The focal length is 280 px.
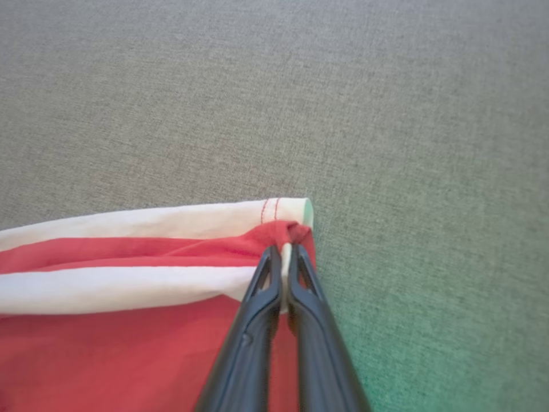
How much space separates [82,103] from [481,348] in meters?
0.28

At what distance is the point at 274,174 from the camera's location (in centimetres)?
16.0

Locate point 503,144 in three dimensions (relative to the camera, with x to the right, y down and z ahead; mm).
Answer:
(121, -33, 145)

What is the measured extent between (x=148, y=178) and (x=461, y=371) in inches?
7.44

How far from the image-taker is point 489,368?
0.12 m

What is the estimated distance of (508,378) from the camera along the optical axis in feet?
0.38

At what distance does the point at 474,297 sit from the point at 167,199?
0.17 metres

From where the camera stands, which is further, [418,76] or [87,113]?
[87,113]

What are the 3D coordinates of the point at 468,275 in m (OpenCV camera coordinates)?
(0.090, 0.032, 0.129)

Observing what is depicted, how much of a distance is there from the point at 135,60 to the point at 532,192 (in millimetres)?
246

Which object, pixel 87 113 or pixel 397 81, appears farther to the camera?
pixel 87 113

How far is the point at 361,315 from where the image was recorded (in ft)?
0.43

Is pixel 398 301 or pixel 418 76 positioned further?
pixel 418 76

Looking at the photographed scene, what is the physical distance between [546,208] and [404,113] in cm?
8.4

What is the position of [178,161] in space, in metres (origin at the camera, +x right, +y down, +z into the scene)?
(-0.058, -0.027, 0.174)

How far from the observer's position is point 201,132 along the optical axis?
0.579 feet

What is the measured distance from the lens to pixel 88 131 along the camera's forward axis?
192 mm

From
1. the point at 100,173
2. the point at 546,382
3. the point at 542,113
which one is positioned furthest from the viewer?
the point at 100,173

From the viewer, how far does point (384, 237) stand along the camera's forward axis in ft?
0.46

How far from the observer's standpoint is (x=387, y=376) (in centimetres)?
12.6

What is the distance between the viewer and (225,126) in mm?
175

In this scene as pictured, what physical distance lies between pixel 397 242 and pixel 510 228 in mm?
54

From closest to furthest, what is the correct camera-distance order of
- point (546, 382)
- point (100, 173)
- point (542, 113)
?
point (546, 382) < point (542, 113) < point (100, 173)
